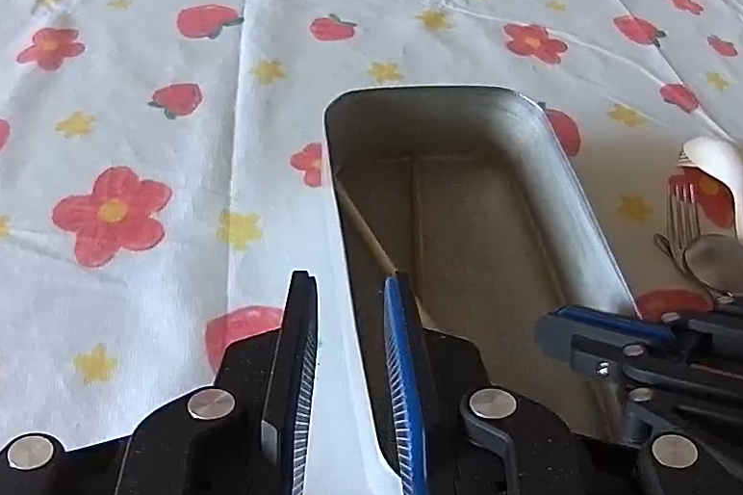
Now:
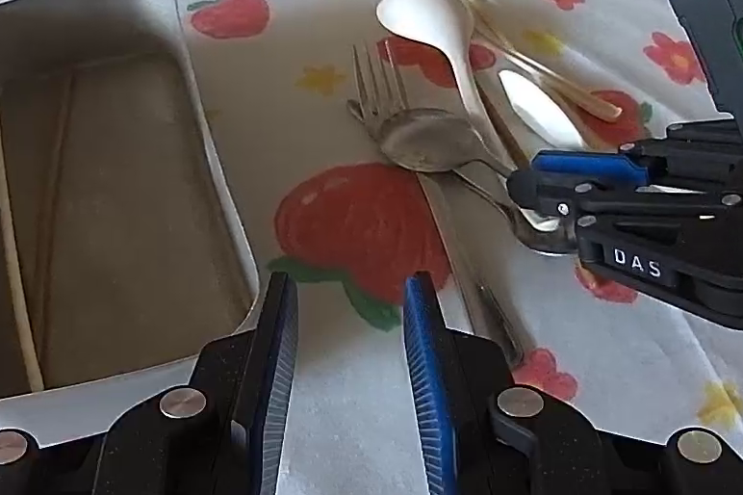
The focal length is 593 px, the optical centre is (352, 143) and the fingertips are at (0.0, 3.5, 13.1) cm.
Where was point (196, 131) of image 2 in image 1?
[546, 245]
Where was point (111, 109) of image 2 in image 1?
[464, 209]
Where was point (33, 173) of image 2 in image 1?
[402, 263]
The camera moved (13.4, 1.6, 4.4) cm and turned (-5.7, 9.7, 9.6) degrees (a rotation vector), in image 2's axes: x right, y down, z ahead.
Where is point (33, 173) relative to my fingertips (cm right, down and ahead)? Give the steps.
Same point in image 1: (402, 263)
Lens distortion: too large to triangulate
Estimated depth: about 26.0 cm
Right of the camera: about -15.6 cm
Down from the camera: about 1.5 cm
From the fingertips = (right, down, depth) - fingertips = (-15.6, 1.5, 26.0) - (0.0, 3.5, 13.1) = (-15.6, -2.0, 12.9) cm
Between the fingers? no
